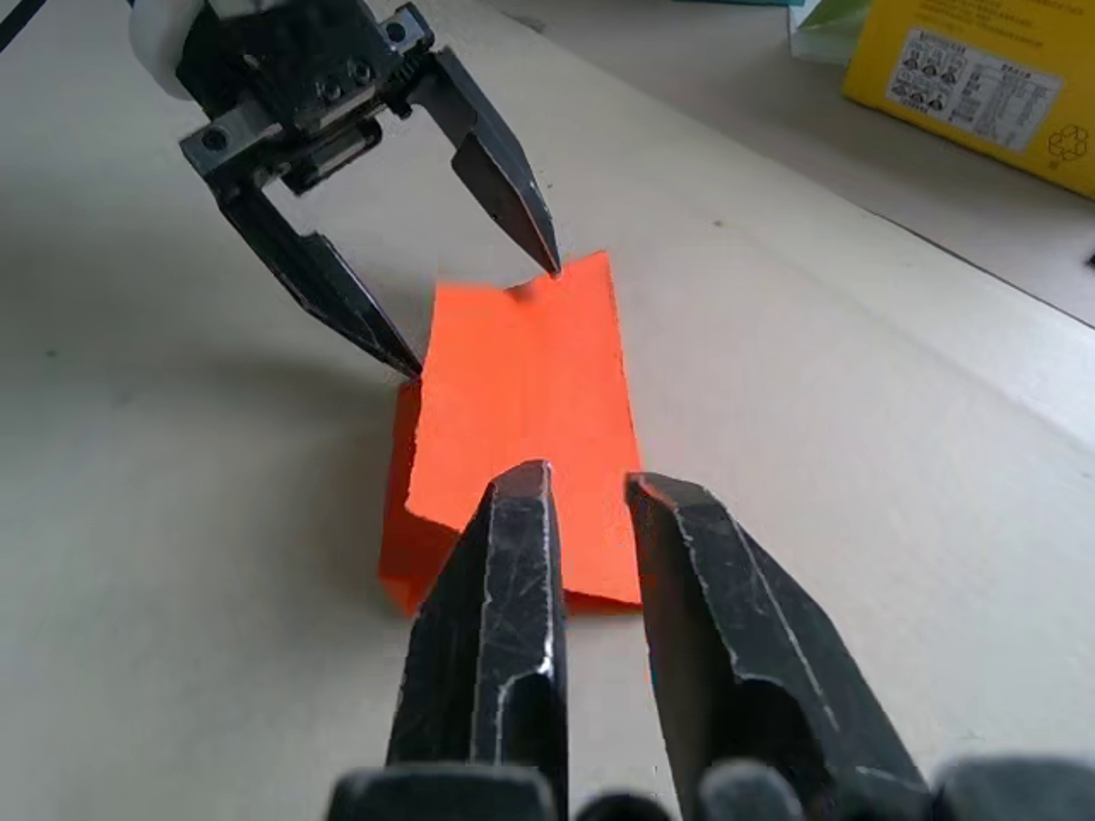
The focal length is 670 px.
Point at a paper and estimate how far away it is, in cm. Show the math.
Location: (522, 377)
Edge pixels: (395, 436), (632, 428)
Apparent span = sqrt((632 - 395)**2 + (436 - 428)**2) = 237 px
True span ~ 7.1 cm
Distance from the camera = focal length * true span / apparent span = 670 * 7.1 / 237 = 20.1 cm
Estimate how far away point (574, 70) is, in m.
0.360
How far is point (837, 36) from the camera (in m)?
0.386
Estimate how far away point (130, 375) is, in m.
0.206
